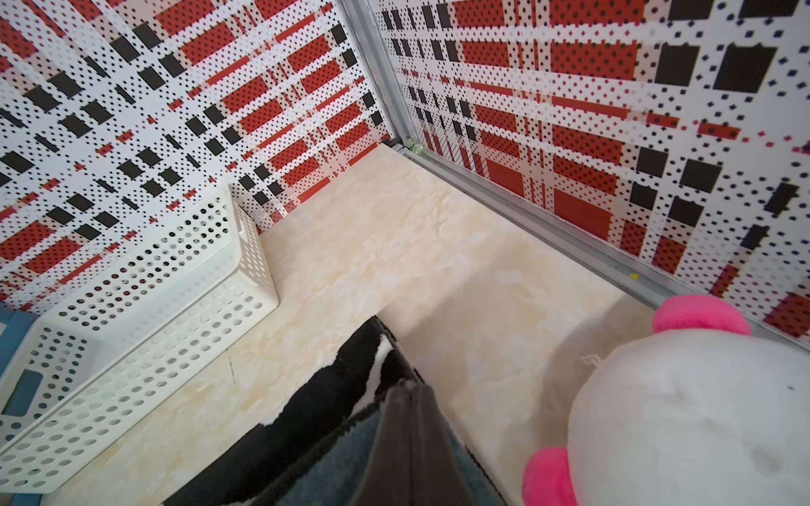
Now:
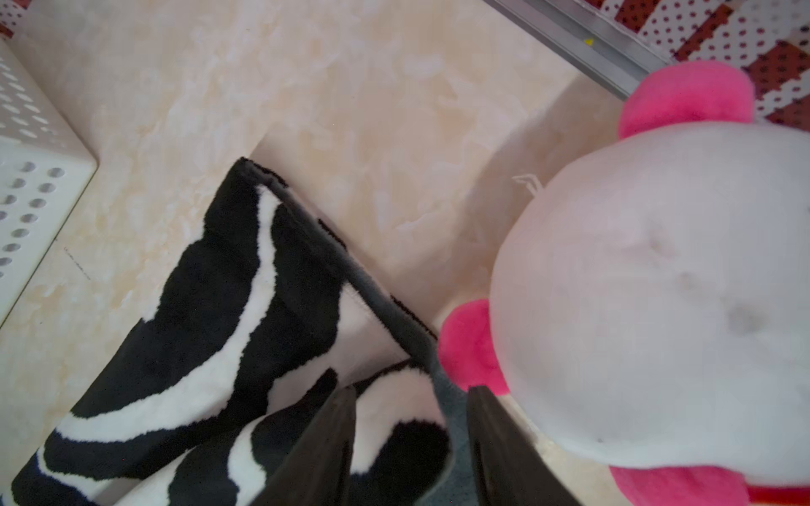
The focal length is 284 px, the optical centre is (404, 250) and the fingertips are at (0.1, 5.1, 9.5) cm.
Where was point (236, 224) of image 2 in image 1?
[359, 359]
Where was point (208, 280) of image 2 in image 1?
[322, 399]
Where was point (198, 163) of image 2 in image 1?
[343, 314]
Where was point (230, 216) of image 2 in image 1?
[357, 352]
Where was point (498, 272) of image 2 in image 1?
[571, 419]
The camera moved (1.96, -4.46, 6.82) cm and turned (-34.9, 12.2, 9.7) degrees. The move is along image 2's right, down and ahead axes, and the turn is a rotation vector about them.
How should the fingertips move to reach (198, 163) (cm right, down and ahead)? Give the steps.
Same point in image 1: (343, 314)
Lens distortion: small
Corrected for the turn = (343, 314) rotated by (34.9, -12.2, -9.7) degrees = (267, 149)
Parallax in x = 267 - 198 = 69 px
Pixels from centre = 267 - 404 = -137 px
Depth = (focal length * move right - pixels from centre * move ahead) / parallax = (284 * 1.96 - (-137) * 6.82) / 69 = (556.64 - (-934.34)) / 69 = 1490.98 / 69 = 21.6 cm
Right of the camera: about -15.8 cm
Down from the camera: about -6.2 cm
Offset = (right, down, depth) - fingertips = (-15.8, -6.2, 21.6) - (0.1, 5.1, 9.5) = (-15.9, -11.3, 12.1) cm
If I closed now, would that point be between the fingertips? no
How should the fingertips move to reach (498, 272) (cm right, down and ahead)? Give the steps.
Same point in image 1: (571, 419)
Lens distortion: small, but non-square pixels can throw off triangulation
Depth: about 12.0 cm
Right of the camera = (x - centre x) * depth / focal length = (498 - 404) * 12.0 / 284 = 4.0 cm
Down from the camera = (y - centre y) * depth / focal length = (272 - 250) * 12.0 / 284 = 0.9 cm
Offset = (right, down, depth) - fingertips = (4.0, 0.9, 12.0) - (0.1, 5.1, 9.5) = (3.9, -4.2, 2.5) cm
If I closed now, would that point be between the fingertips? no
